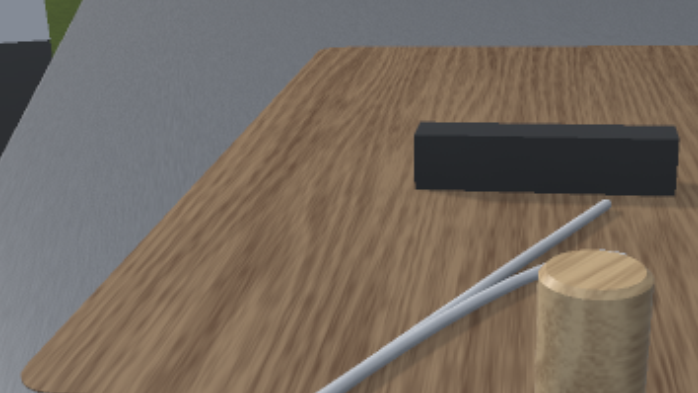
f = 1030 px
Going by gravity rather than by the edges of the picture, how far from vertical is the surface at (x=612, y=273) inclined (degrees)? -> Around 90 degrees
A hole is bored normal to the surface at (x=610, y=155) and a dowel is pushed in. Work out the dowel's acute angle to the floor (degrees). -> Around 0 degrees
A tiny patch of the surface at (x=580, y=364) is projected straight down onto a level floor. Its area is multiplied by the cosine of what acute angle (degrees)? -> Around 90 degrees
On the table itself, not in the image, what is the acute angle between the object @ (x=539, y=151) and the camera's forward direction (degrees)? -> Around 78 degrees
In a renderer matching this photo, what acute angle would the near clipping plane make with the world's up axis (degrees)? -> Around 20 degrees
